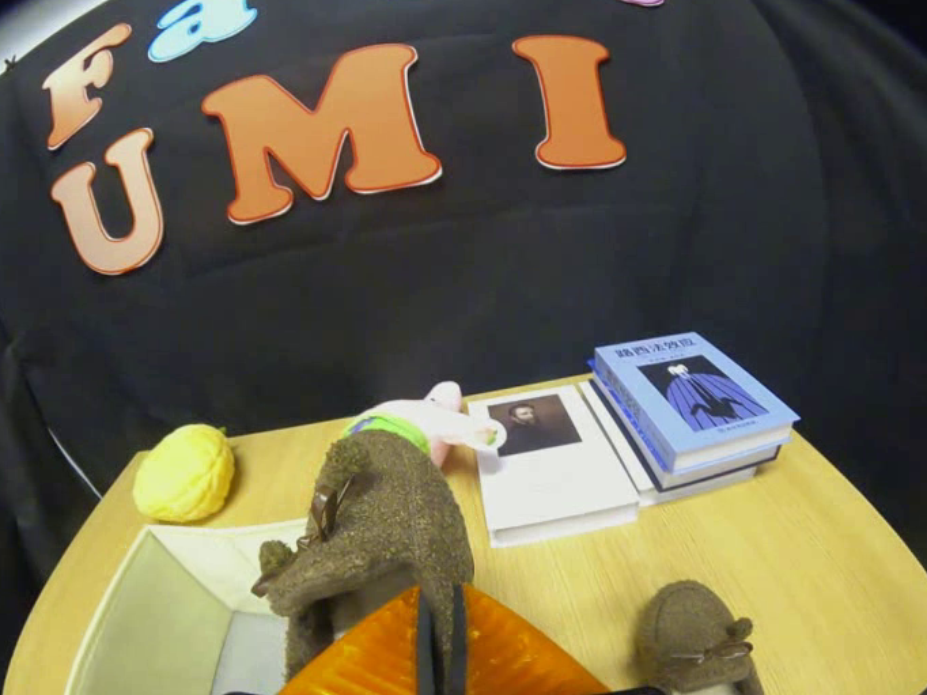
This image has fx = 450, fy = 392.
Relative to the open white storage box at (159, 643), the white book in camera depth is farther.
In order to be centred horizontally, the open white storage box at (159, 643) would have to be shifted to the right.
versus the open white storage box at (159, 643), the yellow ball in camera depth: farther
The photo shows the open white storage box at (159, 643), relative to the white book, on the left.
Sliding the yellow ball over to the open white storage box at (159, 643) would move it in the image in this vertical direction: down.
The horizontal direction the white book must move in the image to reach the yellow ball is left.
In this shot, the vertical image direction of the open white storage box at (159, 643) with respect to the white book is down.
